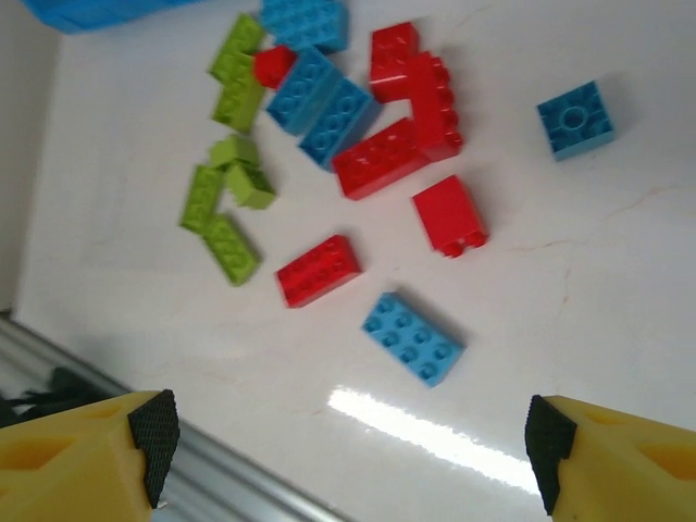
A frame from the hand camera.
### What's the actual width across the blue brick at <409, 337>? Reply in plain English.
In reality, the blue brick at <409, 337> is 3.1 centimetres wide.

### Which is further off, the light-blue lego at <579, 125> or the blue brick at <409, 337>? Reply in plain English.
In terms of distance to the camera, between the light-blue lego at <579, 125> and the blue brick at <409, 337> the larger belongs to the blue brick.

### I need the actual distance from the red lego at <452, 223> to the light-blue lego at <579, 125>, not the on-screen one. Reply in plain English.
In the real scene, the red lego at <452, 223> and the light-blue lego at <579, 125> are separated by 8.7 centimetres, point to point.

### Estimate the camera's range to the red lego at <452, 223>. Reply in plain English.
Measured from the camera, the red lego at <452, 223> is 25.9 centimetres away.

